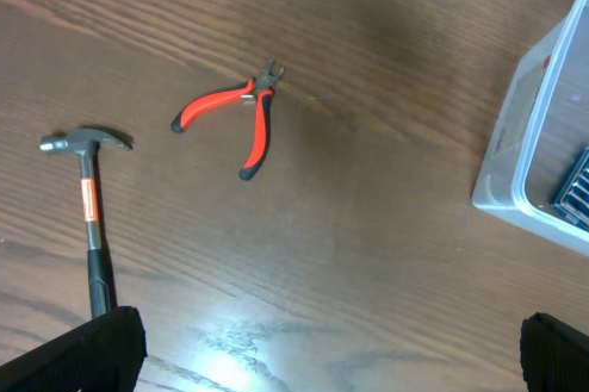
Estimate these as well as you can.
> A horizontal scan of the image sees the pliers at pixel (x=258, y=87) before the hammer at pixel (x=81, y=141). At which edge, right or left, does the scan finish?
left
> If the hammer at pixel (x=81, y=141) were pushed to the left in the image, would it end up nearer the photo's centre?
no
> From the camera's view, which side of the gripper, left or right, is the same side the pliers at pixel (x=258, y=87) is on?
left
